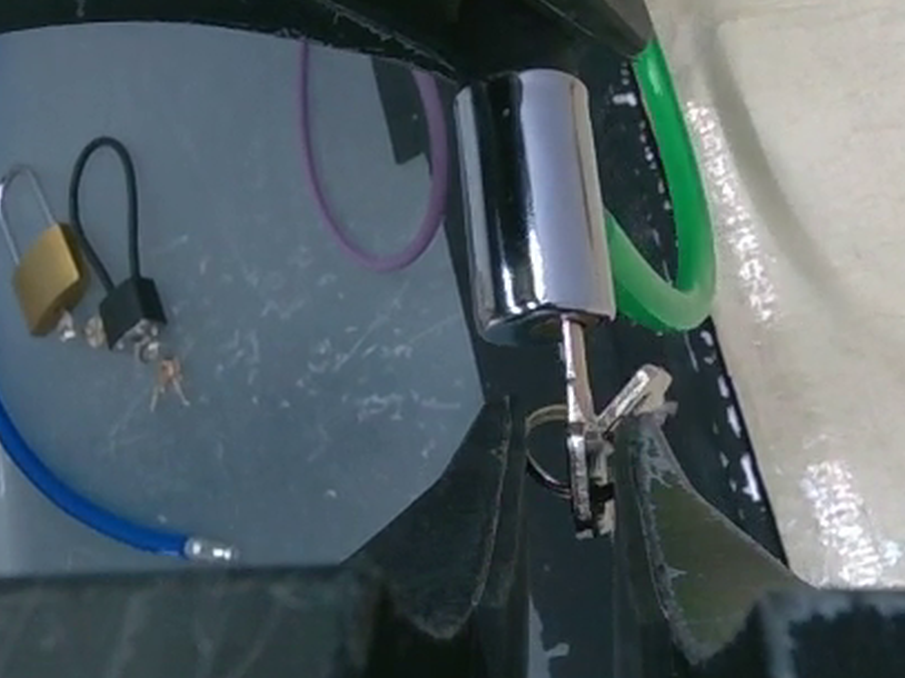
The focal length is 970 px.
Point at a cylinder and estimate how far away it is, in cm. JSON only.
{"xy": [521, 114], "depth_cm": 14.9}
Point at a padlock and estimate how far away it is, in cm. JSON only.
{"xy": [50, 270], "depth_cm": 58.2}
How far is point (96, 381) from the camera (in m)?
0.57
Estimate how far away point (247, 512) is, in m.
0.50
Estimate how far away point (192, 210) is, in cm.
54.2
